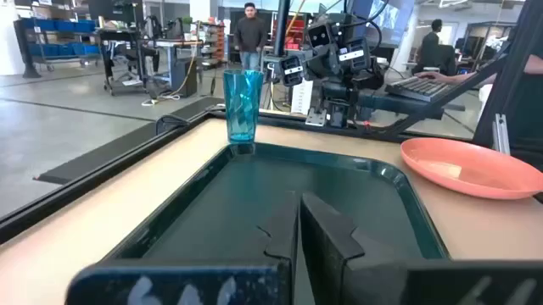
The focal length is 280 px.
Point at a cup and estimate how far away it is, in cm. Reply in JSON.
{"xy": [242, 83], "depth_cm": 61.1}
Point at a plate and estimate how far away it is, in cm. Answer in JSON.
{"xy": [464, 166], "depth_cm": 63.8}
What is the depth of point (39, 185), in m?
2.30
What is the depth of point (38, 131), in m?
3.31
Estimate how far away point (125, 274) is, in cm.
3.5
